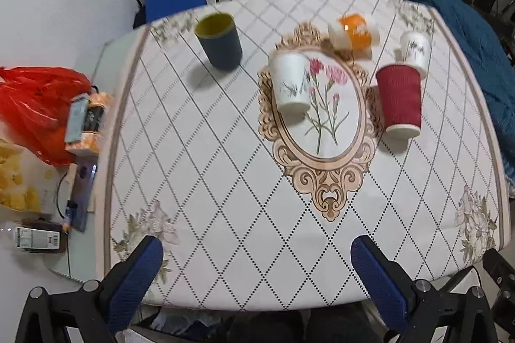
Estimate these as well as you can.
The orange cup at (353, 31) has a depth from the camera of 34 centimetres.
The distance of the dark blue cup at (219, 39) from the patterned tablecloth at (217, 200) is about 27 centimetres.
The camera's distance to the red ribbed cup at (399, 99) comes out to 30 centimetres.
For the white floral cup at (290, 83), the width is 6 centimetres.
